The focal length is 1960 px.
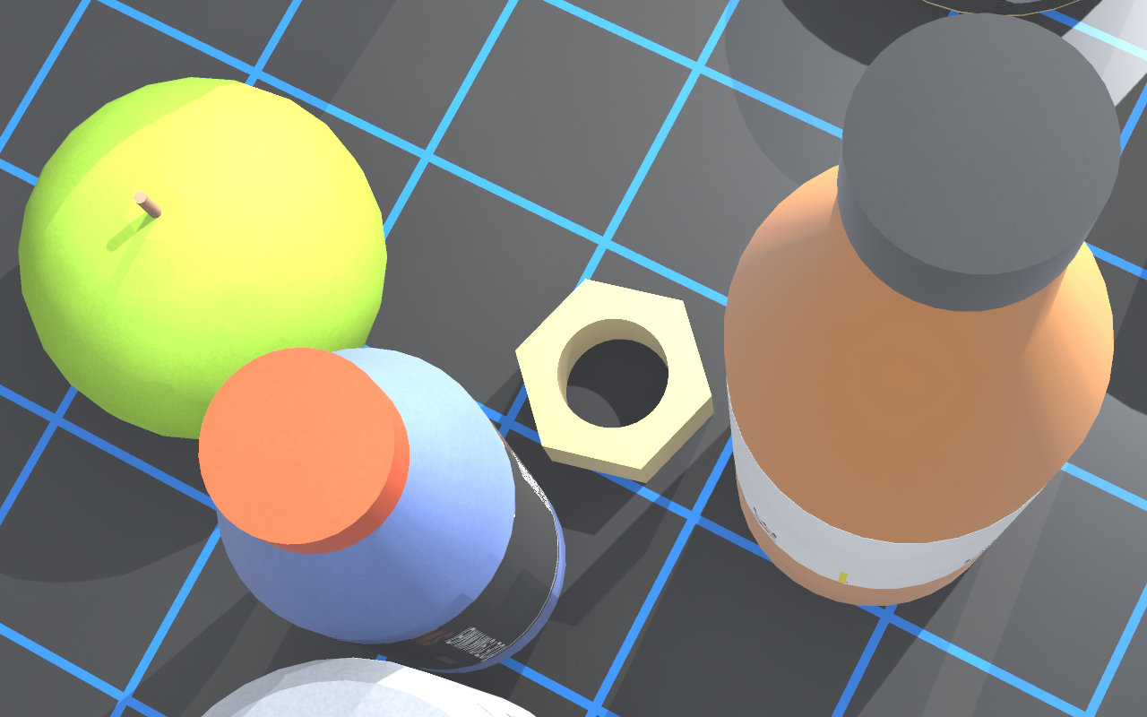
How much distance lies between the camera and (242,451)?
0.295m

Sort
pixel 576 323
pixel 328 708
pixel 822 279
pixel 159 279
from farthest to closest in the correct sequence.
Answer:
pixel 576 323 > pixel 159 279 > pixel 328 708 > pixel 822 279

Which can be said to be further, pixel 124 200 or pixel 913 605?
pixel 913 605

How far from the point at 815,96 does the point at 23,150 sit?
19.1 centimetres

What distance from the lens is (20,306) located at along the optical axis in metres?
0.466

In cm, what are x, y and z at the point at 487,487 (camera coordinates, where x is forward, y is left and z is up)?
(33.2, 1.5, -2.2)

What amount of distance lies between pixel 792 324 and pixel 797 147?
18.4cm

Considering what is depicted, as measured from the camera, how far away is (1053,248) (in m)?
0.211

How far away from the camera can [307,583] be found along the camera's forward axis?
31.9 centimetres

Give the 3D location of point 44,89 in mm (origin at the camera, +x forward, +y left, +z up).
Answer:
(478, 129, 66)

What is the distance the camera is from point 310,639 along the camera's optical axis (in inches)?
17.42

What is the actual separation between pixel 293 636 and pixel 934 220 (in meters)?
0.264

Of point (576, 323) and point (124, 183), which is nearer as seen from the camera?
point (124, 183)

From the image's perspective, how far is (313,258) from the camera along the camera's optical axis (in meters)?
0.398

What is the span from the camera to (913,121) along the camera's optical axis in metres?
0.215

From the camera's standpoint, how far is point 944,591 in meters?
0.431

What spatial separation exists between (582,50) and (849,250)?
0.786ft
